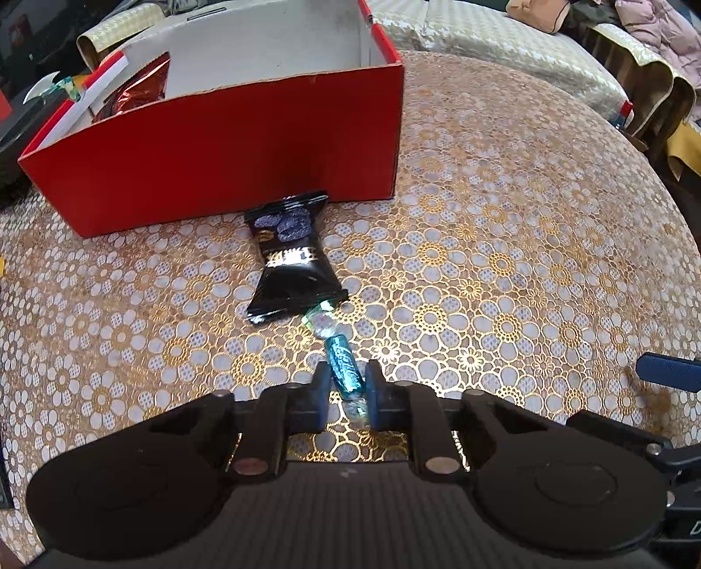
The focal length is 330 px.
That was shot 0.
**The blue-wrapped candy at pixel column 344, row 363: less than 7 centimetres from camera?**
Nope.

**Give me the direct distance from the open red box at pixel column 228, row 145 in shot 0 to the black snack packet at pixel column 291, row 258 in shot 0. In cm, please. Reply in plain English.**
Close to 7.8 centimetres.

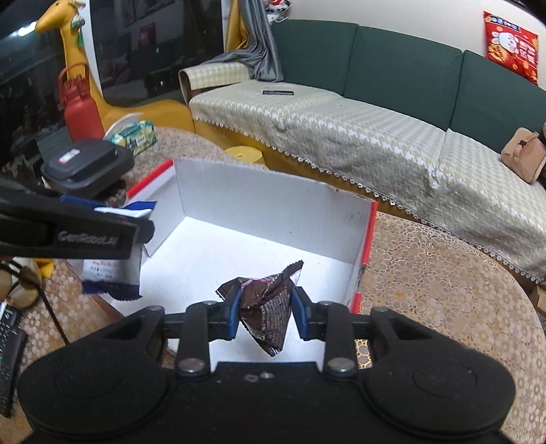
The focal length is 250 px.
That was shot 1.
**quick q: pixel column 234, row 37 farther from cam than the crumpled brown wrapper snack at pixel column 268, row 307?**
Yep.

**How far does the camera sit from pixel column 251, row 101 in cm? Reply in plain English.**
Estimated at 109.9 centimetres.

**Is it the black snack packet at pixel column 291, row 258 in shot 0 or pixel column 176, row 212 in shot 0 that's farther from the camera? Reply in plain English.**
Pixel column 176, row 212 in shot 0 is further.

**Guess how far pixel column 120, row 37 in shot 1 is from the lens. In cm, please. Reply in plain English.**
The depth is 116.5 centimetres.

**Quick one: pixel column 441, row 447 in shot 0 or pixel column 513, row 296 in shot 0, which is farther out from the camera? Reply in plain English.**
Probably pixel column 513, row 296 in shot 0.

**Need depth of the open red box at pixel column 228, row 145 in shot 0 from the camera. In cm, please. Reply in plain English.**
About 16.8 centimetres.

